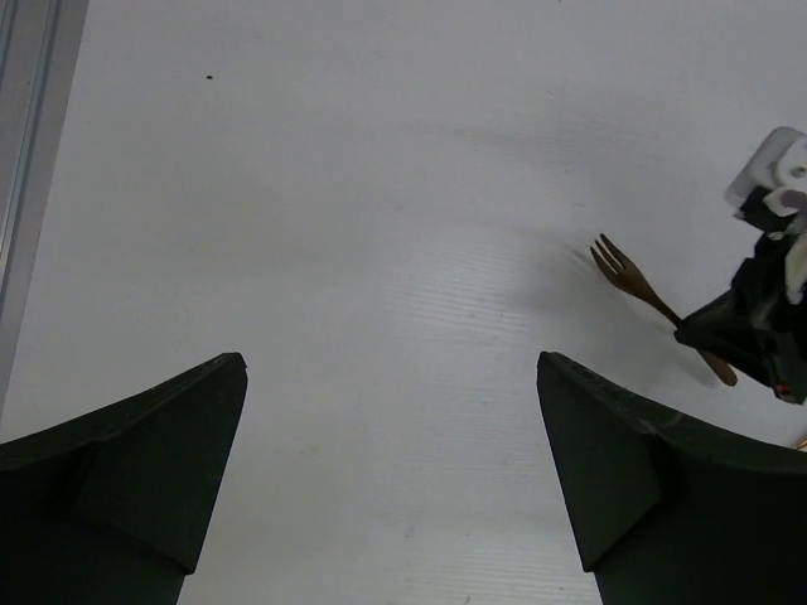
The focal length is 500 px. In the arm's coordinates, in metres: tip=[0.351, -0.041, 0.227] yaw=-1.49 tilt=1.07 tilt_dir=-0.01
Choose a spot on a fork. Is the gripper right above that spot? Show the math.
Fork: at (614, 265)
Where the gripper would land: (355, 382)
Offset right in the image: about 0.208 m
Offset up in the image: about 0.092 m
Image right, in the arm's axes = (cos(yaw), sin(yaw)) = (cos(-1.49), sin(-1.49)) = (0.081, -0.997)
Image up, in the arm's axes = (-sin(yaw), cos(yaw)) = (0.997, 0.081)
Move = offset right * image right + offset up * image up = 0.208 * (0.081, -0.997) + 0.092 * (0.997, 0.081) = (0.109, -0.200) m
New position = tip + move = (0.351, -0.041) + (0.109, -0.200) = (0.460, -0.241) m
Distance to move = sqrt(0.109^2 + (-0.200)^2) = 0.228 m
Lined up (within 0.02 m)? 0.228 >= 0.02, so no
